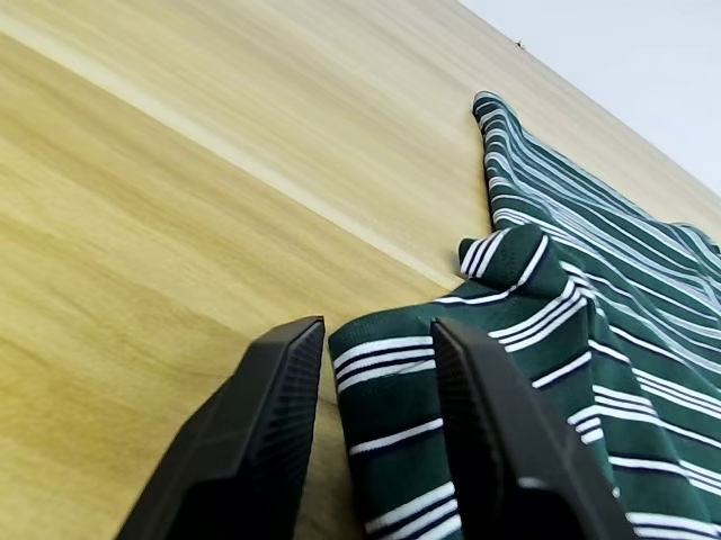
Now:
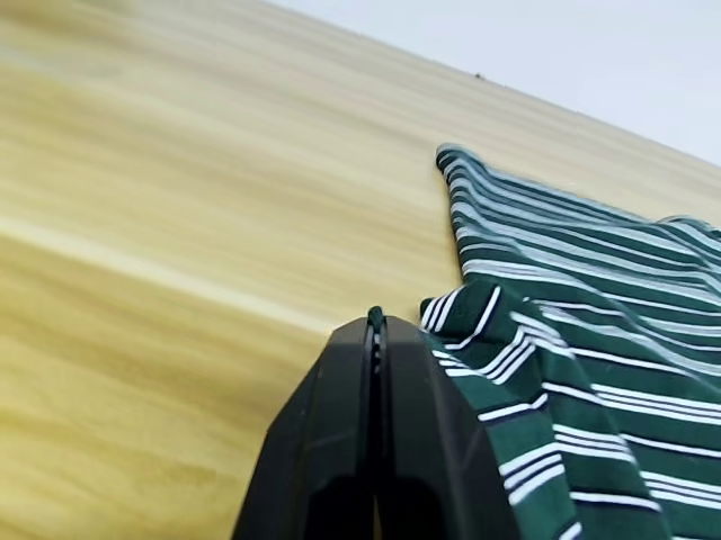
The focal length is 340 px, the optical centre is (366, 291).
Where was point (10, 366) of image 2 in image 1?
[0, 164]
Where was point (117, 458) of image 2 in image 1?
[120, 288]
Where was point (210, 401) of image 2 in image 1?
[227, 260]
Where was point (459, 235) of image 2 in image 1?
[493, 183]
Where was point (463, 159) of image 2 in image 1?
[503, 111]
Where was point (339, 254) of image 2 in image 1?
[371, 163]
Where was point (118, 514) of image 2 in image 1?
[116, 343]
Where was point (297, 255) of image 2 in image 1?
[329, 151]
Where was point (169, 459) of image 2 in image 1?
[179, 303]
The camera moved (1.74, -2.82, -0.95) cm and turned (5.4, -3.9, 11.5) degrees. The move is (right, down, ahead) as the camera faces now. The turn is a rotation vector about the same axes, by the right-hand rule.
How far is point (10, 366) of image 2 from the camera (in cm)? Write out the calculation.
Same point in image 1: (0, 164)
Lens distortion: too large to triangulate
Estimated depth: about 10.2 cm
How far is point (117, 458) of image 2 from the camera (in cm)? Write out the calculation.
Same point in image 1: (120, 288)
Lens distortion: small
Without the rotation = (120, 288) rotated by (-5.4, 3.9, -11.5) degrees = (159, 365)
Shift in y = 365 - 458 = -93 px
Pixels from centre = 365 - 291 = 74 px
Depth = (focal length * move down - pixels from centre * move ahead) / shift = (340 * (-2.82) - 74 * (-0.95)) / (-93) = (-958.8 - (-70.3)) / (-93) = -888.5 / (-93) = 9.6 cm
